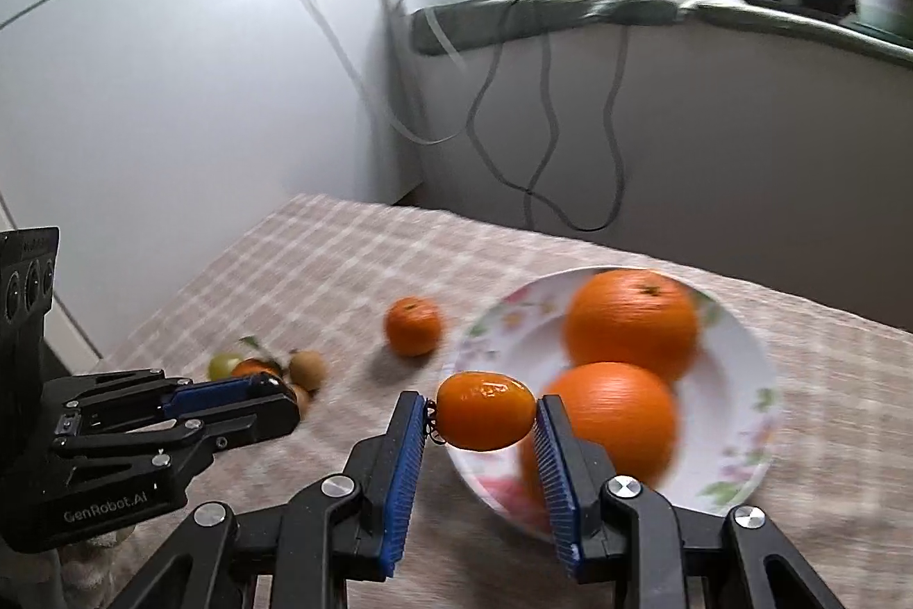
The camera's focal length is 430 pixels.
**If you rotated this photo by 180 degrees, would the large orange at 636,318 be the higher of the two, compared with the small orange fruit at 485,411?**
No

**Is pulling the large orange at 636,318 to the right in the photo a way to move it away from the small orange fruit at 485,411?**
Yes

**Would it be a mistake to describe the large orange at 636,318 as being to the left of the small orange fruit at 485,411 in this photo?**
Yes

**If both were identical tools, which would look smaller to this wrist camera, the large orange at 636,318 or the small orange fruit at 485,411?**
The large orange

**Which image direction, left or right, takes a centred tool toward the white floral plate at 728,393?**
Right

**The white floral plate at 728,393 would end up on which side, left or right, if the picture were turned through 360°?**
Right

